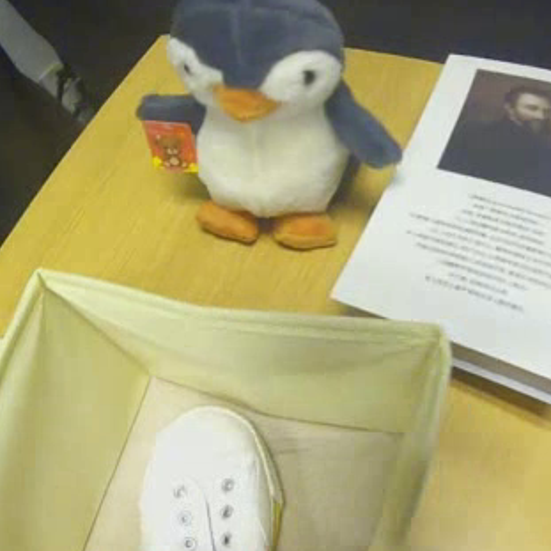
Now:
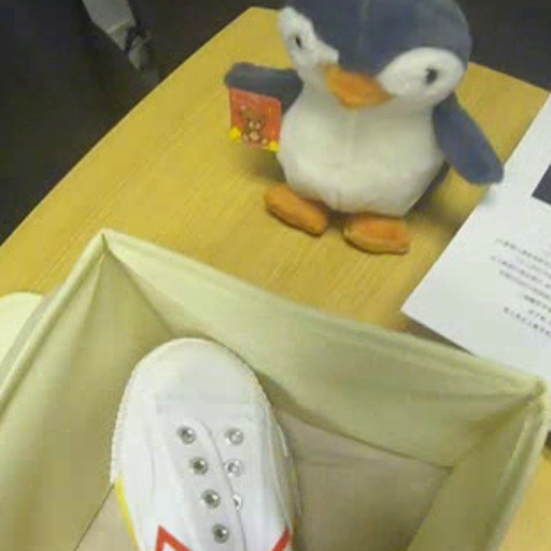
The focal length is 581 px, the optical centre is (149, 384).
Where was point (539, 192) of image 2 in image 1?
[443, 162]
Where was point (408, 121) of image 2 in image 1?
[304, 122]
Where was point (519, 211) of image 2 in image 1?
[427, 184]
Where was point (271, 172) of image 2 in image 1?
[198, 192]
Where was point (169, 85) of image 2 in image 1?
[96, 125]
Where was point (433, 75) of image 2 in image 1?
[310, 76]
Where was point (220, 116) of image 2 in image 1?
[142, 147]
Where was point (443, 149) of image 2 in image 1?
[343, 141]
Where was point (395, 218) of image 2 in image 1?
[318, 214]
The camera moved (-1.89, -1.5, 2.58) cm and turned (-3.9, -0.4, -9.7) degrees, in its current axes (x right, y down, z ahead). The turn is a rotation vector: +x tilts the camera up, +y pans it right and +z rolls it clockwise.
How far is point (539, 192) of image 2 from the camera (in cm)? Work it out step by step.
Same point in image 1: (443, 162)
Lens distortion: too large to triangulate
Estimated depth ≈ 26.5 cm
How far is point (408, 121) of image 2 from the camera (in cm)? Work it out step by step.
Same point in image 1: (304, 122)
Lens distortion: too large to triangulate
Estimated depth ≈ 26.3 cm
